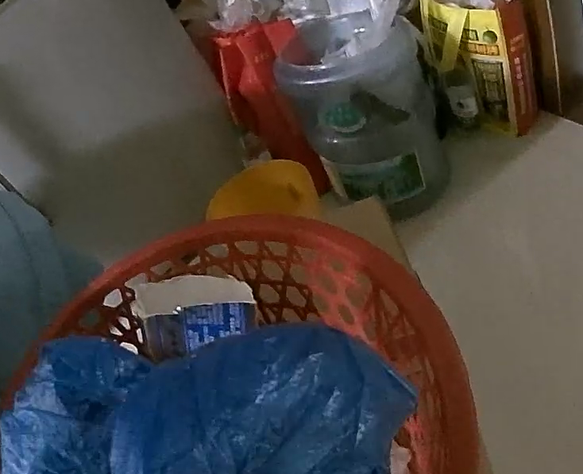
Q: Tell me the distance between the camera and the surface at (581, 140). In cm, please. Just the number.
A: 94.2
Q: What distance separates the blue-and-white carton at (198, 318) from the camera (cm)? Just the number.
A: 22.4
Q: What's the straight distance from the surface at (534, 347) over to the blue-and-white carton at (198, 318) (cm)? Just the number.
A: 63.9
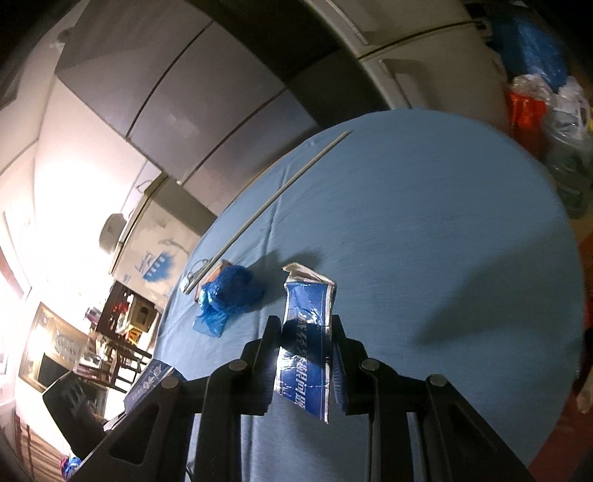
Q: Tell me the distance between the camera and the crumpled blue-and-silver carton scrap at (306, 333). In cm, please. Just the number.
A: 10.0
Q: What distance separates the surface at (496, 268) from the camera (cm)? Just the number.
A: 13.4
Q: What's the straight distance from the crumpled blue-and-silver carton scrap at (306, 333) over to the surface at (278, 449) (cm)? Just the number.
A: 16.6
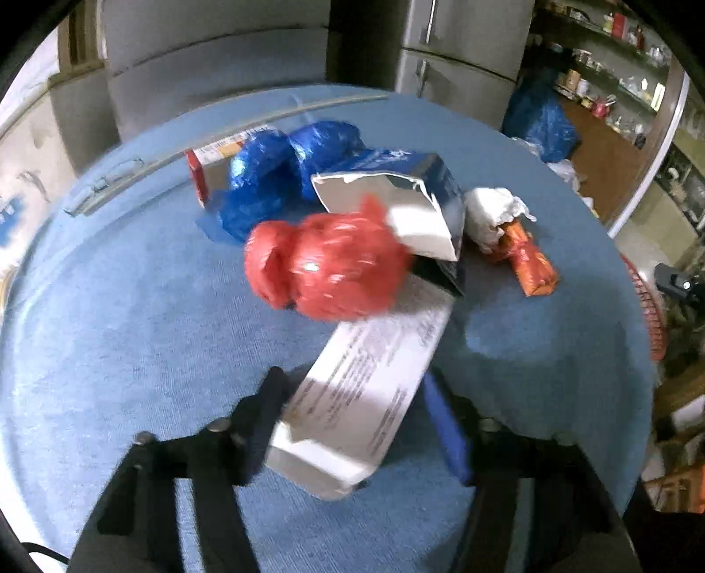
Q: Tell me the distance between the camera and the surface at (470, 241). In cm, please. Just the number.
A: 19.7
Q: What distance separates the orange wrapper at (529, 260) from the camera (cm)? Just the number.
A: 16.0
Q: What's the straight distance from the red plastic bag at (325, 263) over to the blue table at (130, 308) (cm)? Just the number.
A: 14.4
